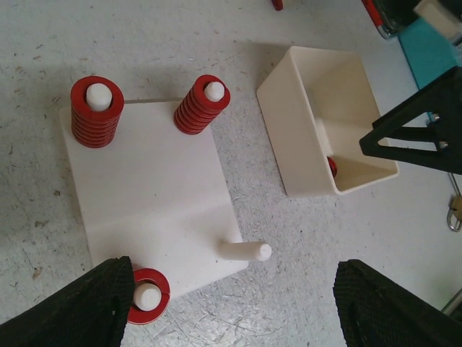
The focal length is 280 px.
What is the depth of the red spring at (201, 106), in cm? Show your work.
Physical size ≈ 2.8 cm
Opposite edges: (188, 93), (213, 118)
Size in pixels = √((213 − 188)² + (118 − 93)²) = 35 px
Distance from the camera = focal length × physical size / size in pixels = 280 × 2.8 / 35 = 22.4 cm
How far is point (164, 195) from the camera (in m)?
0.234
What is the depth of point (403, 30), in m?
0.521
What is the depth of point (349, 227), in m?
0.346
